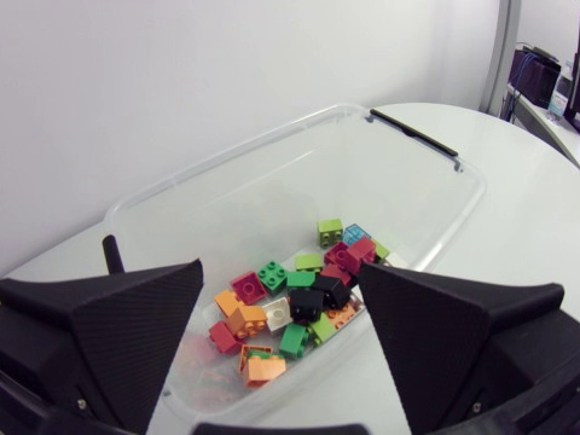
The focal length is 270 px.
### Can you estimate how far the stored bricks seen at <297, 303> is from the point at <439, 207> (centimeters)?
17.1 cm

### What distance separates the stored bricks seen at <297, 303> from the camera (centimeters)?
26.0 cm

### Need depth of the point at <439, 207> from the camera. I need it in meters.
0.248 m

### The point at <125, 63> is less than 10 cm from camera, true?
No

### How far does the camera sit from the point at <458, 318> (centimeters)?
4.9 cm

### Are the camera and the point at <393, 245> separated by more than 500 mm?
No

